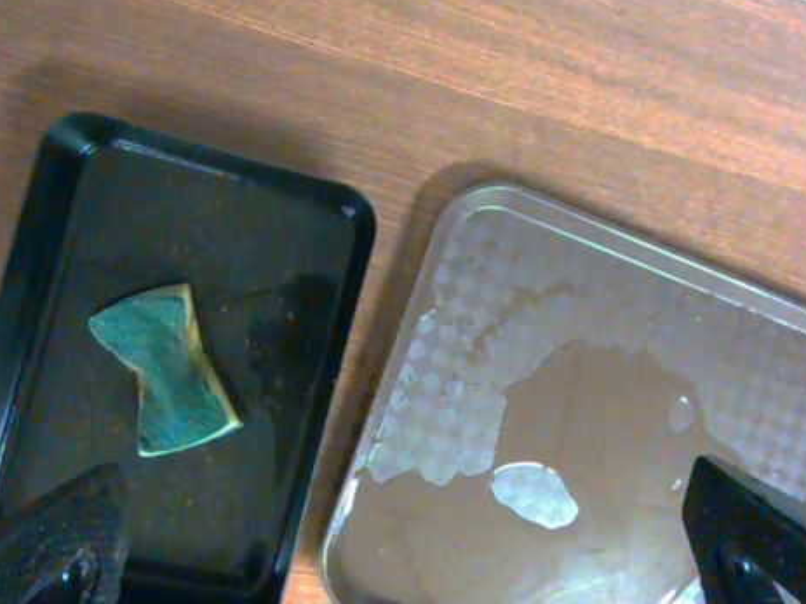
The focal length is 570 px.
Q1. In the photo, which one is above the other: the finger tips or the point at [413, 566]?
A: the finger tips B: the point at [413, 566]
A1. A

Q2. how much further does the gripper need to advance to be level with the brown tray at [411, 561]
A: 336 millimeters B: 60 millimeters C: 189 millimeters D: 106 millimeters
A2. C

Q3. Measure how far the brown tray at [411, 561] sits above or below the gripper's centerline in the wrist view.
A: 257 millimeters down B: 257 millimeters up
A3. A

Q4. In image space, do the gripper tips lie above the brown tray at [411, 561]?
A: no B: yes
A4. B

